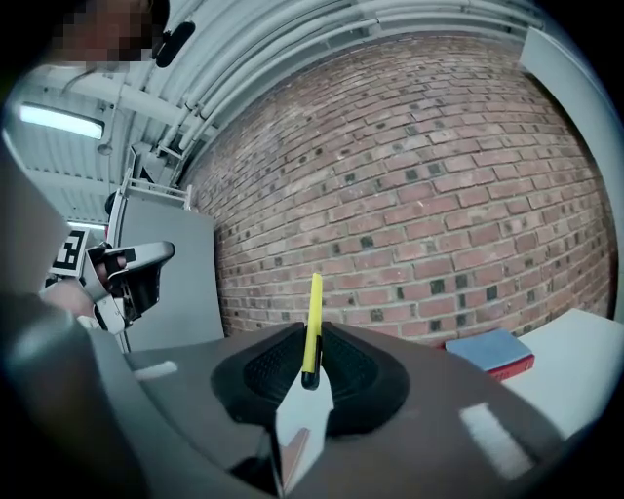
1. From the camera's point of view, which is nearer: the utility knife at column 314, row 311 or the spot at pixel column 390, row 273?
The utility knife at column 314, row 311
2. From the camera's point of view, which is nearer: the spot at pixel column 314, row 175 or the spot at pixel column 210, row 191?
The spot at pixel column 314, row 175
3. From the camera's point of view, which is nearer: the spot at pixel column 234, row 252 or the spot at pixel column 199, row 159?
The spot at pixel column 234, row 252
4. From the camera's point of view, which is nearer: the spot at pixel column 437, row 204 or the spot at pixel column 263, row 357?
The spot at pixel column 263, row 357
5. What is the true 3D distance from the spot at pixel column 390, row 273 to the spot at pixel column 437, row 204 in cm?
25.8cm
